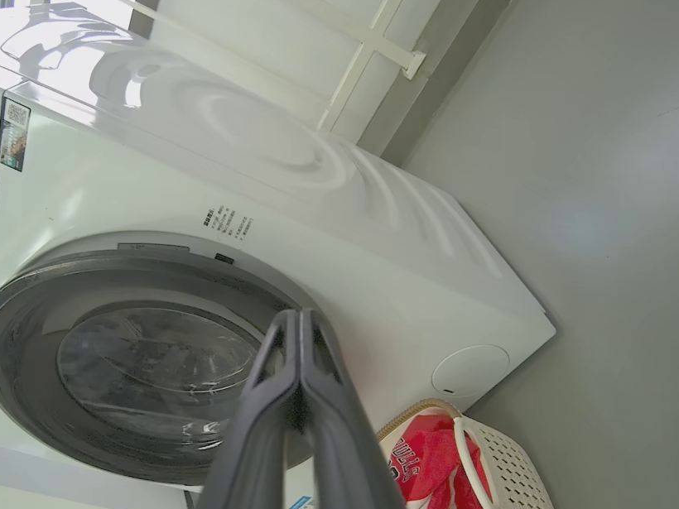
**Question:** What's the distance from my viewpoint to point (x=403, y=236)?
**Answer:** roughly 24.3 inches

**Question:** From the viewpoint of this shot, is point (x=659, y=28) under 40 inches away? Write 1 for yes and 0 for no.
**Answer:** 1

**Question:** quick q: point (x=429, y=1) under 90 inches from the cam? Write 1 for yes and 0 for no.
**Answer:** 1

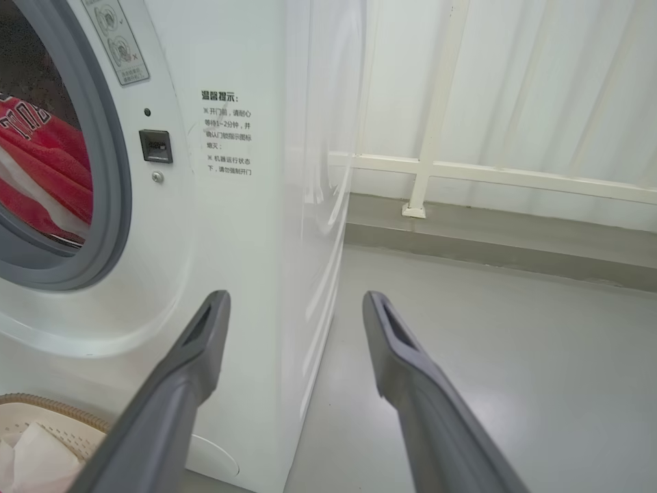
**Question:** What's the distance from my viewpoint to point (x=484, y=178)?
**Answer:** roughly 47.6 inches

**Question:** From the viewpoint of this shot, is point (x=436, y=424) under 5 inches away? Write 1 for yes and 0 for no.
**Answer:** 1

**Question:** quick q: point (x=278, y=337) under 6 inches from the cam? Write 1 for yes and 0 for no.
**Answer:** 0

